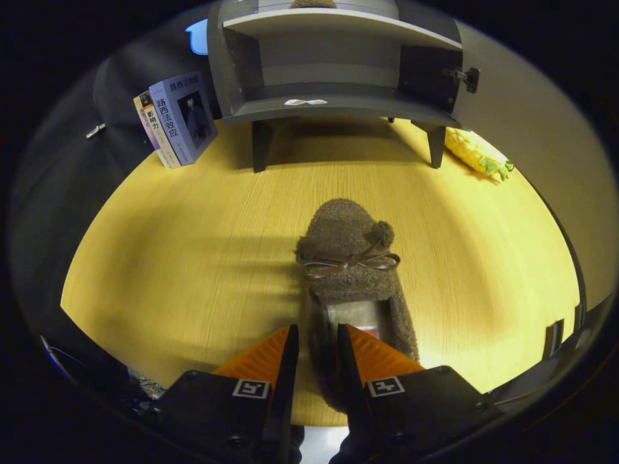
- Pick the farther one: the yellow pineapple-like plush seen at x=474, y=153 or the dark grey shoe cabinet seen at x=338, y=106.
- The yellow pineapple-like plush
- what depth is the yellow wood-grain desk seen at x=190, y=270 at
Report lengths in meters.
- 0.230m
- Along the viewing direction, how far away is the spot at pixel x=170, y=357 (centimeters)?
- 16.0cm
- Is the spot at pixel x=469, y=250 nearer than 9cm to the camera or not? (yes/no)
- No
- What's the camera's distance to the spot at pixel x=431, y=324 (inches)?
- 6.8in
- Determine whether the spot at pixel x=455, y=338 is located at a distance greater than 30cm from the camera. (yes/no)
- No
